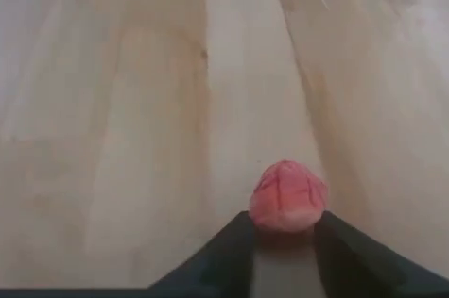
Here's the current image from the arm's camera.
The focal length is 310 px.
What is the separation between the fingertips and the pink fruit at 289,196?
~1.7 cm
